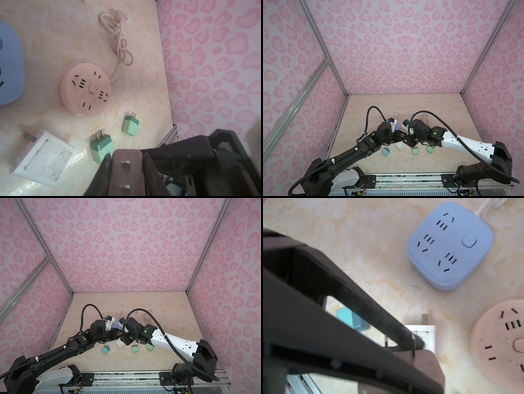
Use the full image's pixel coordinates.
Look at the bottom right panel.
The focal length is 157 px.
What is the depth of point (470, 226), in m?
0.21
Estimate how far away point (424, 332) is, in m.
0.21
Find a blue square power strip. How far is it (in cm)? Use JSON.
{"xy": [449, 246], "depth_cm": 21.6}
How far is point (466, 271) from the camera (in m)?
0.21
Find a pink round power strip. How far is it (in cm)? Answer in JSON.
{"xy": [522, 348], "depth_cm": 17.9}
